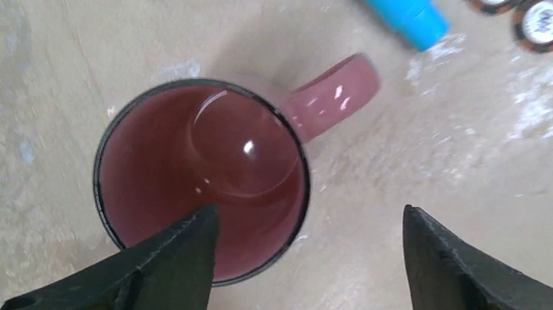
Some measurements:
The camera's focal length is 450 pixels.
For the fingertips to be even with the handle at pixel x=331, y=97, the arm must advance 2.2 inches.
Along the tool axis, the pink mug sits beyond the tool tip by 4.2 inches.
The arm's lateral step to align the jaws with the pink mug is 3.0 inches left.
